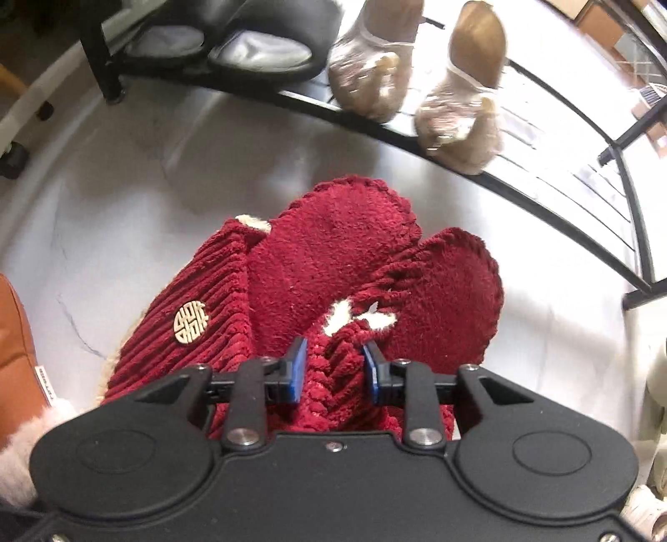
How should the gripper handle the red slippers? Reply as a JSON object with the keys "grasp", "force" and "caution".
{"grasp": "pinch the soft ribbed upper", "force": "gentle but firm", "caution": "keep the pair together so neither one drops"}
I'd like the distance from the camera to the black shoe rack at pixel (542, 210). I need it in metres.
approx. 0.250 metres
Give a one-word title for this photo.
Footwear
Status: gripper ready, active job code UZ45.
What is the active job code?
It is UZ45.
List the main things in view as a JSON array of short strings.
["red slippers", "black gripper", "black metal rack", "shiny gold shoes", "black footwear", "brown item with fluffy trim", "grey floor"]
